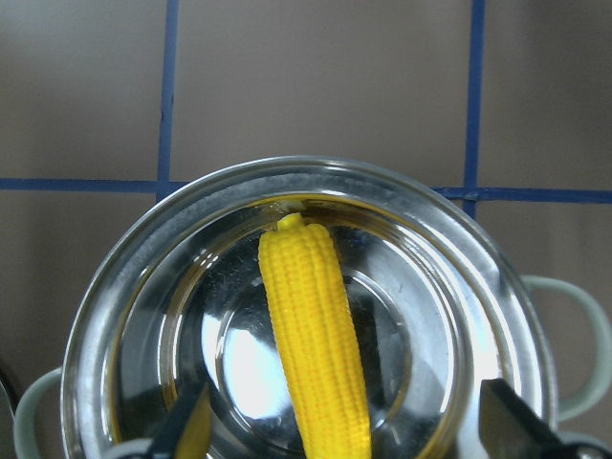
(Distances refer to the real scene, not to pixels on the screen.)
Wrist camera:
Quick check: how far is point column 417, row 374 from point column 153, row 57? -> 317 mm.
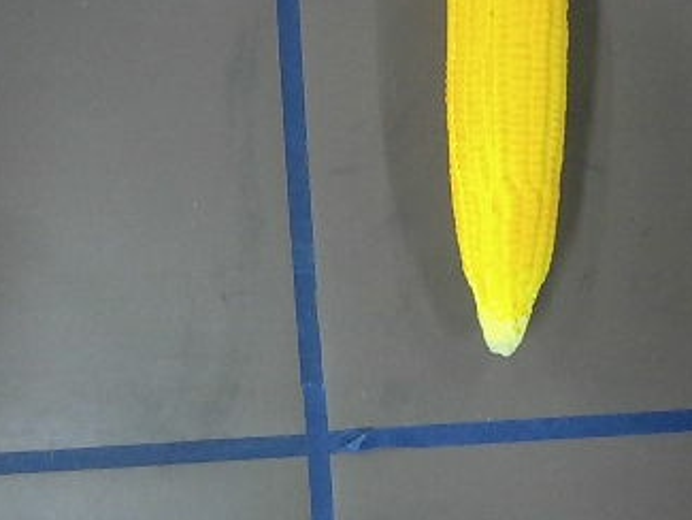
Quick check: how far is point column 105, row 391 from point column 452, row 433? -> 154 mm.
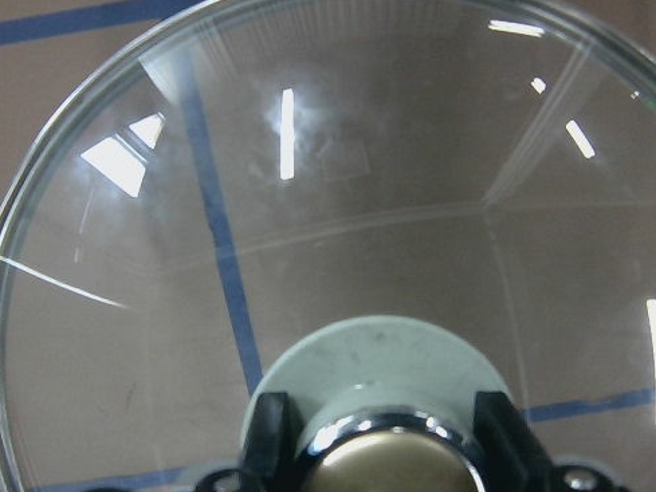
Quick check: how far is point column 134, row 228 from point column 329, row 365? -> 180 mm.
